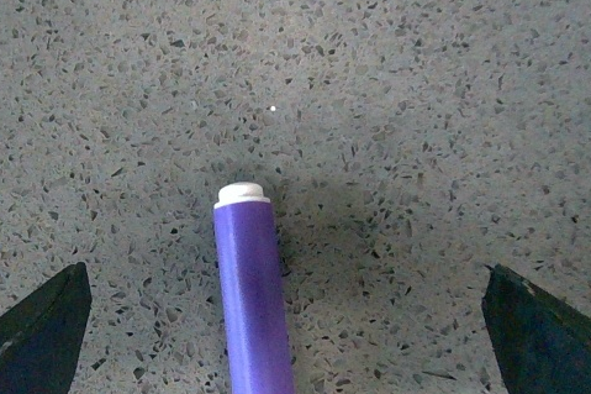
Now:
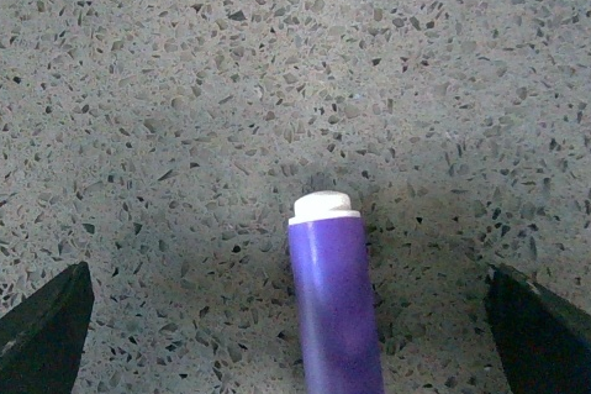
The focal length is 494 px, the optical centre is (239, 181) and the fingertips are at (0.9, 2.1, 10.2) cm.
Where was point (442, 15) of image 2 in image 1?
[341, 44]
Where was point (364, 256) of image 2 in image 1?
[275, 234]
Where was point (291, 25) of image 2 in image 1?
[221, 51]
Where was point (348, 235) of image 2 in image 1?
[260, 216]
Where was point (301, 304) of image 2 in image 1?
[223, 272]
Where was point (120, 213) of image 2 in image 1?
[79, 203]
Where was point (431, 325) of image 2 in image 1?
[328, 290]
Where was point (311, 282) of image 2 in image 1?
[230, 254]
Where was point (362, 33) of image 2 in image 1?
[277, 58]
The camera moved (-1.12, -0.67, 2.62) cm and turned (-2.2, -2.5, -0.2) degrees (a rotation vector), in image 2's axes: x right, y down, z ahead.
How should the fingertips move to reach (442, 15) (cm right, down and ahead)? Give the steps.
In image 1: (341, 44)
Lens distortion: small
Corrected for the turn = (341, 44) rotated by (2.2, 2.5, 0.2) degrees = (366, 22)
Parallax in x = 366 - 442 = -76 px
Pixels from centre = 366 - 239 = 127 px
Depth = (focal length * move right - pixels from centre * move ahead) / parallax = (494 * (-1.12) - 127 * 2.62) / (-76) = (-553.28 - 332.74) / (-76) = -886.02 / (-76) = 11.7 cm
Right of the camera = (x - centre x) * depth / focal length = (442 - 239) * 11.7 / 494 = 4.8 cm
Down from the camera = (y - centre y) * depth / focal length = (15 - 181) * 11.7 / 494 = -3.9 cm
Offset = (right, down, depth) - fingertips = (4.8, -3.9, 11.7) - (0.9, 2.1, 10.2) = (3.9, -6.0, 1.5) cm
Between the fingers? no
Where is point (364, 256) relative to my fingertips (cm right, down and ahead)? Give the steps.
In image 1: (275, 234)
Lens distortion: small
Corrected for the turn = (275, 234) rotated by (2.2, 2.5, 0.2) degrees = (296, 215)
Parallax in x = 296 - 364 = -68 px
Pixels from centre = 296 - 239 = 57 px
Depth = (focal length * move right - pixels from centre * move ahead) / parallax = (494 * (-1.12) - 57 * 2.62) / (-68) = (-553.28 - 149.34) / (-68) = -702.62 / (-68) = 10.3 cm
Right of the camera = (x - centre x) * depth / focal length = (364 - 239) * 10.3 / 494 = 2.6 cm
Down from the camera = (y - centre y) * depth / focal length = (256 - 181) * 10.3 / 494 = 1.6 cm
Offset = (right, down, depth) - fingertips = (2.6, 1.6, 10.3) - (0.9, 2.1, 10.2) = (1.7, -0.5, 0.1) cm
Between the fingers? yes
